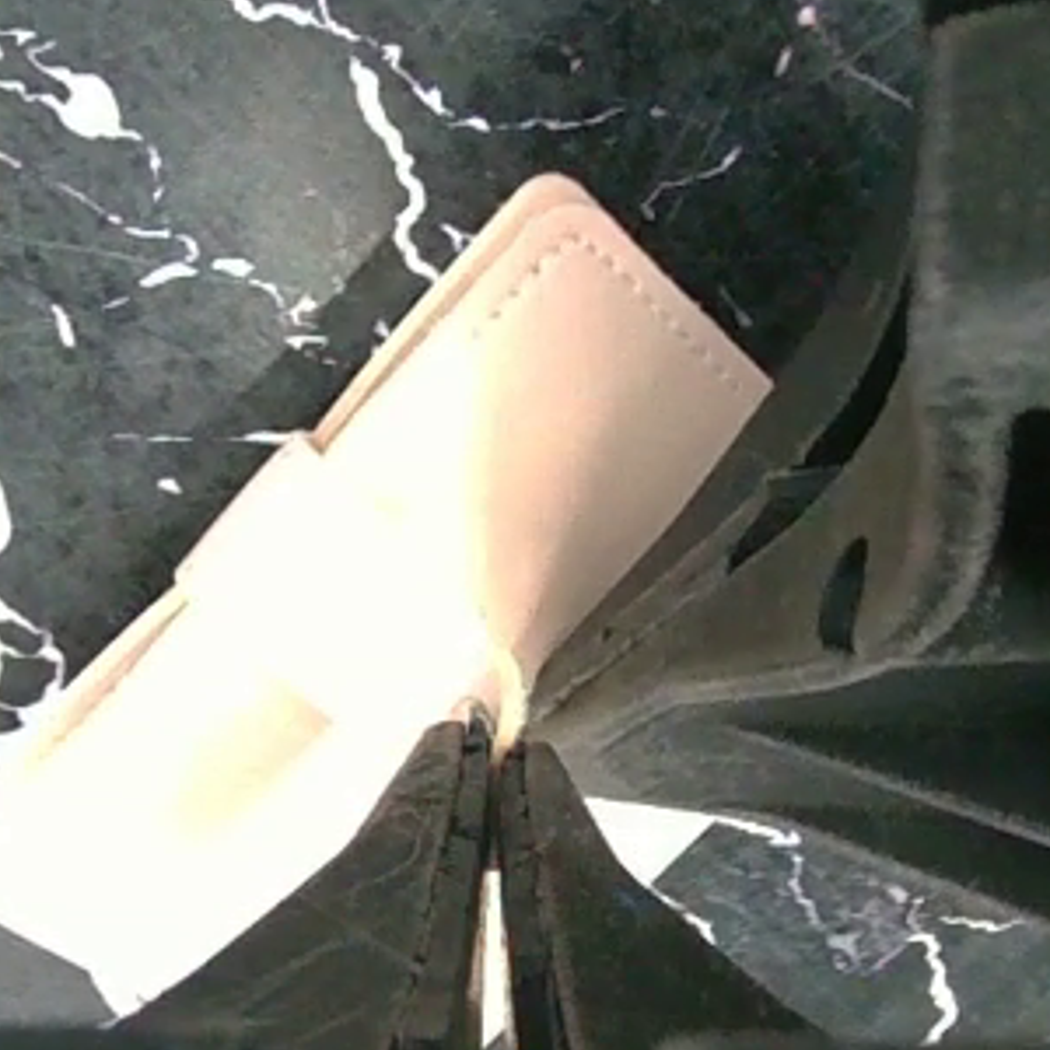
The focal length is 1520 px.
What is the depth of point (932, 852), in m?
0.15
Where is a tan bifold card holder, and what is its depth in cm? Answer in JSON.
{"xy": [446, 523], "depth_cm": 16.5}
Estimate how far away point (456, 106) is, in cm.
16.6
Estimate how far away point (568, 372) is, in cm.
16.3
